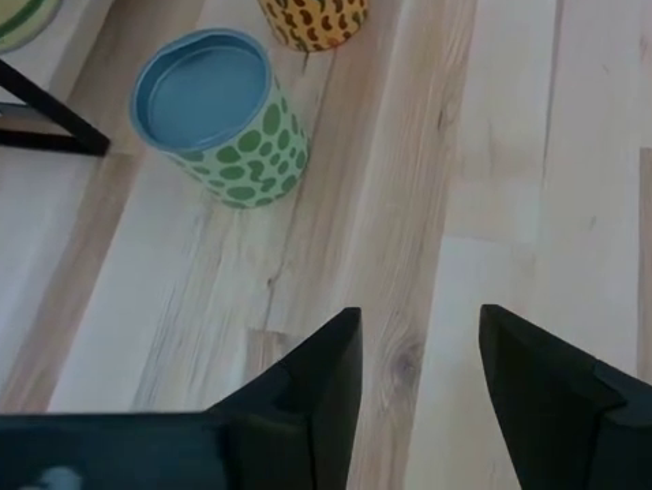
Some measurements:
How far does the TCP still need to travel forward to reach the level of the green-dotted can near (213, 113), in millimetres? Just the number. 103
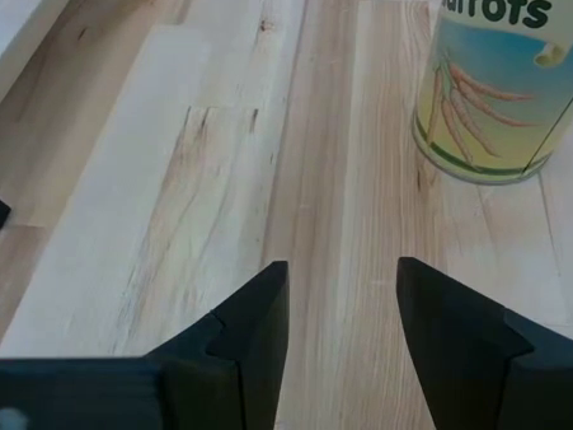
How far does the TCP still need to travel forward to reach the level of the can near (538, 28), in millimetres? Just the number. 39
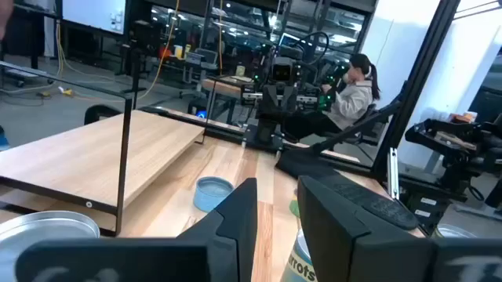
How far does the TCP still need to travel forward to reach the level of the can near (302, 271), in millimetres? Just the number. 75
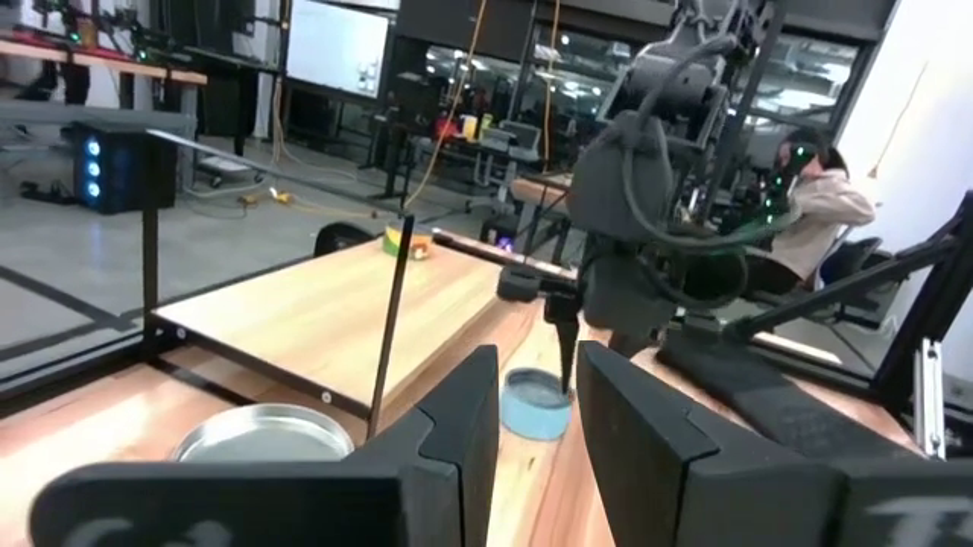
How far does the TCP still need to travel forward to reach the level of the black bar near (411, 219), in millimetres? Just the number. 188
